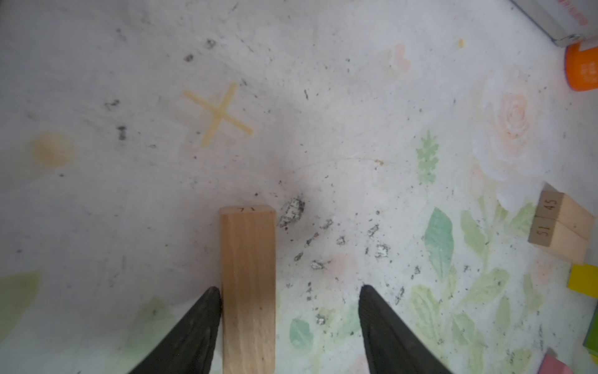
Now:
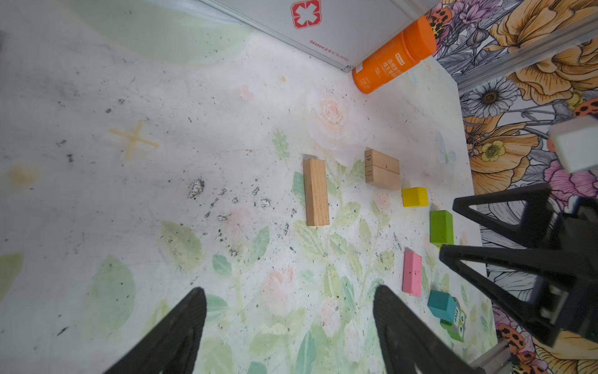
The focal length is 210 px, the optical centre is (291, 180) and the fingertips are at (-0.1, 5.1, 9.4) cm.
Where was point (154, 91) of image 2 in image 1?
[264, 33]
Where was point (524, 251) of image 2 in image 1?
out of view
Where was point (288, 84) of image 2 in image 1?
[466, 54]
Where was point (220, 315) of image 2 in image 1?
out of view
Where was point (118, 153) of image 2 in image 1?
[192, 135]
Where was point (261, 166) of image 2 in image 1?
[390, 192]
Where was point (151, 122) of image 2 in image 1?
[248, 89]
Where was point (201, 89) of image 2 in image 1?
[334, 42]
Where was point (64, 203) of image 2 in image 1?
[104, 207]
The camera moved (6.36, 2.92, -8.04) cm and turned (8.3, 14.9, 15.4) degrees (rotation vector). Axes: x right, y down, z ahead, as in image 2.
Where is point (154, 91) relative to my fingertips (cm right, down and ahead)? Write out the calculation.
In image 1: (264, 33)
Lens distortion: small
Without the rotation = (264, 33) rotated by (-8.3, -14.9, -15.4) degrees = (175, 83)
Shift in x = 175 − 154 = 21 px
Pixels from centre = 175 − 291 = -116 px
Depth = (focal length × move right − pixels from centre × move ahead) / shift = (210 × 6.36 − (-116) × (-8.04)) / 21 = (1335.6 − 932.64) / 21 = 402.96 / 21 = 19.2 cm
Right of the camera ≈ -12.5 cm
Down from the camera ≈ -7.5 cm
Offset = (right, down, depth) − fingertips = (-12.5, -7.5, 19.2) − (-0.1, 5.1, 9.4) = (-12.4, -12.6, 9.8) cm
Is that point where the fingertips would close? no
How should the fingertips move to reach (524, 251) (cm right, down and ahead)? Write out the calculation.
In image 1: out of view, so can't triangulate
Depth ≈ 15.3 cm
Right of the camera ≈ 16.9 cm
Down from the camera ≈ 4.9 cm
Offset = (right, down, depth) − fingertips = (16.9, 4.9, 15.3) − (-0.1, 5.1, 9.4) = (17.0, -0.2, 5.9) cm
Is that point where the fingertips would close? no
